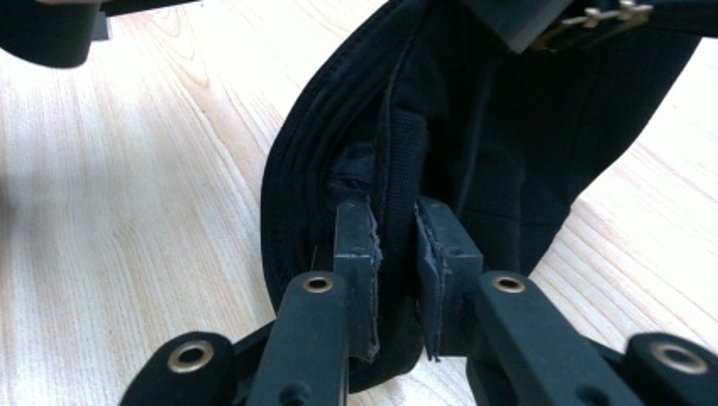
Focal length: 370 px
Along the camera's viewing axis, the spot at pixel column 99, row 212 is eighteen centimetres out.
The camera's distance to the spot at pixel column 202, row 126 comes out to twenty-three centimetres.
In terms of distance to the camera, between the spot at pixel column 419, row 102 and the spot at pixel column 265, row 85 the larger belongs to the spot at pixel column 265, row 85.
